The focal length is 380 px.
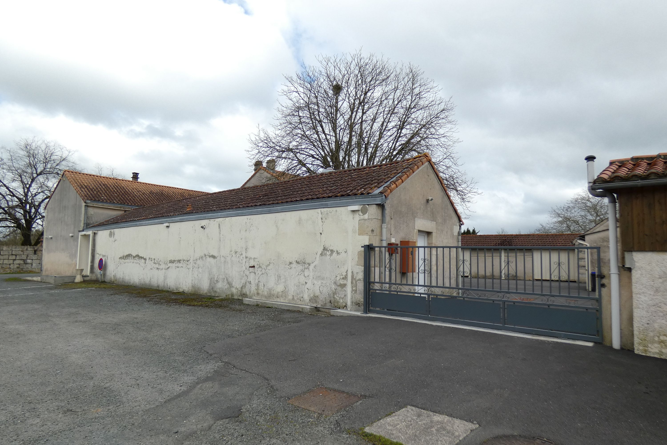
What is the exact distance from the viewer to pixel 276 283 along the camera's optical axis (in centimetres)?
1022

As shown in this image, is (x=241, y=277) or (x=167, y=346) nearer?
(x=167, y=346)

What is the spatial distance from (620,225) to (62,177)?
26956mm

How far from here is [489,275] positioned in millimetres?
28812

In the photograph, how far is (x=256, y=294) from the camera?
35.4 ft

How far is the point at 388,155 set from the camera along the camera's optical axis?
71.0ft

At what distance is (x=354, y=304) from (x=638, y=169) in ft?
18.3

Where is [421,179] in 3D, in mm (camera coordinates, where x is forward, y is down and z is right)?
(10586, -1197, 2422)

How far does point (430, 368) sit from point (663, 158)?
195 inches

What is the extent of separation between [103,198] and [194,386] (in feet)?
69.1

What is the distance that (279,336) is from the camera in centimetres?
659

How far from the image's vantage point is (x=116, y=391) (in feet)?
14.0

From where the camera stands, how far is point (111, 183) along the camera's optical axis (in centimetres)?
2445

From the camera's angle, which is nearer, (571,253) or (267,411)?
(267,411)

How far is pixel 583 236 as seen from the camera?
22828 mm

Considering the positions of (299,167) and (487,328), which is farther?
(299,167)

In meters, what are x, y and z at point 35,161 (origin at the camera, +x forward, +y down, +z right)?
(32.06, -5.05, -24.84)

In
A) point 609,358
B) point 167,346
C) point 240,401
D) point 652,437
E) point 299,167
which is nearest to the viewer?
point 652,437

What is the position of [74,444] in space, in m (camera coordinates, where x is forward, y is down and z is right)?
(3.09, 1.78, -2.08)

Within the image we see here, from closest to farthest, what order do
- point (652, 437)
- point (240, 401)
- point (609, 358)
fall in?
point (652, 437) → point (240, 401) → point (609, 358)

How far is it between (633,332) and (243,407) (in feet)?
17.7

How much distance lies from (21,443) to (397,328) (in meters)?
5.34

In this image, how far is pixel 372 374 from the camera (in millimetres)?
4648
